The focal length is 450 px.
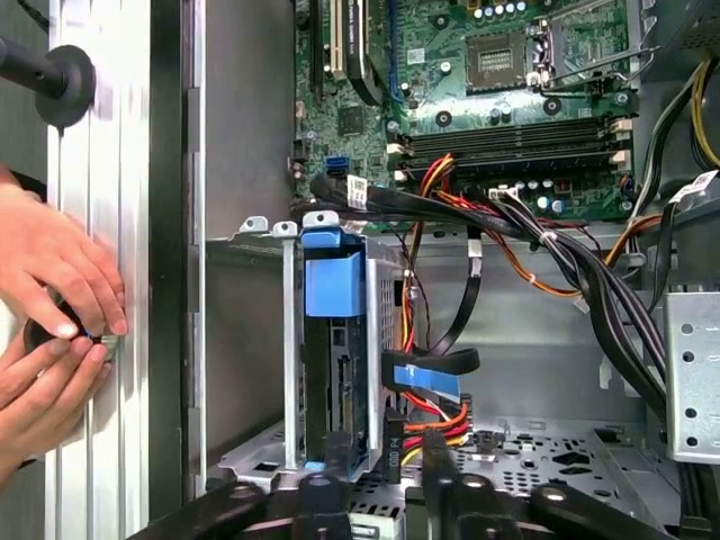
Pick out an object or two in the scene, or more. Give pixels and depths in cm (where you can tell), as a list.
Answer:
- blue flat wire (426, 372)
- disk (335, 384): 20.5 cm

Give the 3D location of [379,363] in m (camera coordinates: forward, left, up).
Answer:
(0.208, -0.010, -0.042)

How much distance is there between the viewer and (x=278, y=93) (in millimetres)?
341

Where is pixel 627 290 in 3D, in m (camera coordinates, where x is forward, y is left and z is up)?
(0.226, -0.137, -0.008)

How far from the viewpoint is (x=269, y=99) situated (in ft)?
1.068

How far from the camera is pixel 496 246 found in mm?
333

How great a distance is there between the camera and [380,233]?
1.062 ft

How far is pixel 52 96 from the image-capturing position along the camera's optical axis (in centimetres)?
44.7

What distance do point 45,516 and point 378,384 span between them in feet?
1.487

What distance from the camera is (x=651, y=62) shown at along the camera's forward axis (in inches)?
10.85

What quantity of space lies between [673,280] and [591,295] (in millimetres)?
47

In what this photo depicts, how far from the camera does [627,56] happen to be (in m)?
0.277

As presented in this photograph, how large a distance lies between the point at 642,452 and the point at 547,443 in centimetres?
5.6

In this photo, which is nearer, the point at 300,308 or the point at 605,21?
the point at 300,308

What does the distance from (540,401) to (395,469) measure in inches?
7.76

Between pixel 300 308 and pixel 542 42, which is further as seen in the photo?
pixel 542 42

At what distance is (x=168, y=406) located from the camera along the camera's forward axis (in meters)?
0.205

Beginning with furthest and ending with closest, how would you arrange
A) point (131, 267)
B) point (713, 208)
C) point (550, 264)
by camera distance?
point (131, 267) → point (550, 264) → point (713, 208)
